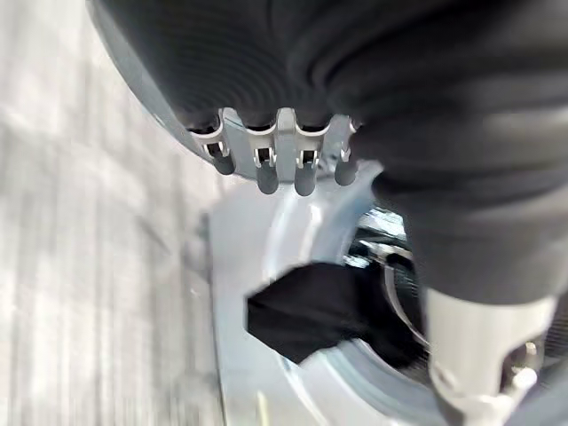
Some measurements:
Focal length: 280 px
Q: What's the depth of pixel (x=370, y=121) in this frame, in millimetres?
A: Around 64 mm.
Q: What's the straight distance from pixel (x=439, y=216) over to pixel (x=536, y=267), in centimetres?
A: Around 2.5 cm.
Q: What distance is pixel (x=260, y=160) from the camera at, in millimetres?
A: Around 144 mm.
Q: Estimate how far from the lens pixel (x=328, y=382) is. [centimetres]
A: Around 40.1 cm.
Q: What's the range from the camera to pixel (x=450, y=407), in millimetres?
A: Around 103 mm.
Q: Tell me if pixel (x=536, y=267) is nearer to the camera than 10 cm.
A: Yes.
